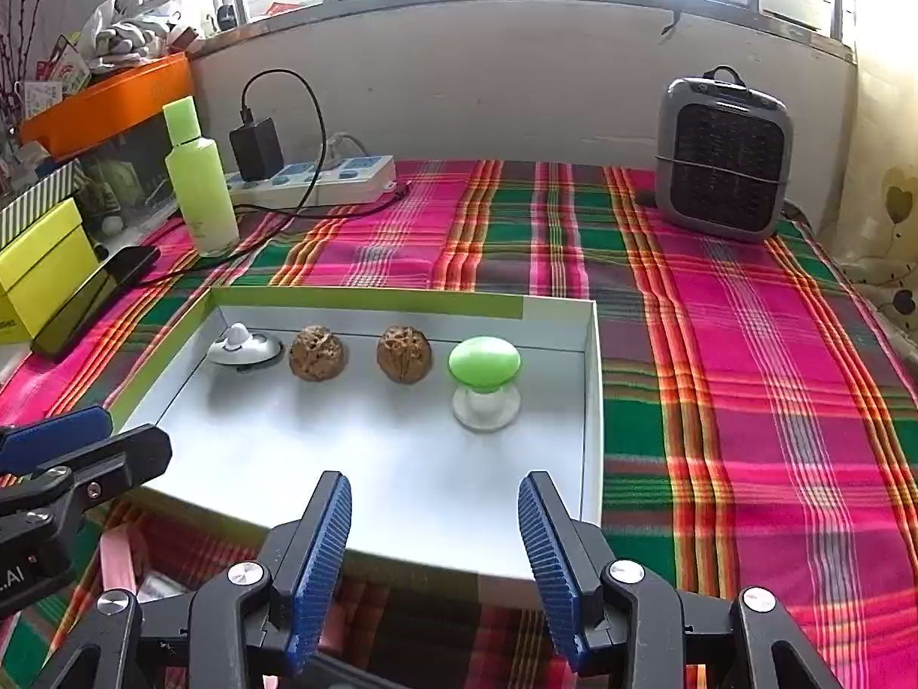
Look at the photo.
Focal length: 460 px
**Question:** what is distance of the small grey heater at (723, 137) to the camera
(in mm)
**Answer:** 274

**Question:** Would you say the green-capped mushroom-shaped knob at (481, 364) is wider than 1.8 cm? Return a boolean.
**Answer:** True

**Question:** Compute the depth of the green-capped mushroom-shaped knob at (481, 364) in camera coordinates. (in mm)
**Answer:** 204

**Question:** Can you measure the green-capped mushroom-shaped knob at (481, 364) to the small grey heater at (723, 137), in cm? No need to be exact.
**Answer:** 28

